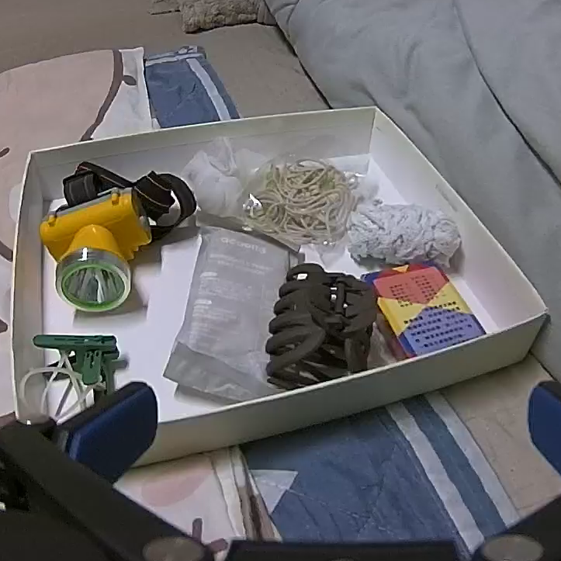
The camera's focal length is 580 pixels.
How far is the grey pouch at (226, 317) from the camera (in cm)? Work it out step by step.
Actual size ≈ 5.3 cm
Endpoints: (186, 307), (268, 328)
Size in the image = √((268 - 186)² + (328 - 307)²) = 85 px
Distance = focal length × actual size / size in the image = 580 × 5.3 / 85 = 36.2 cm
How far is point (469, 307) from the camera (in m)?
0.387
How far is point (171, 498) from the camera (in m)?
0.277
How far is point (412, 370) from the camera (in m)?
0.322
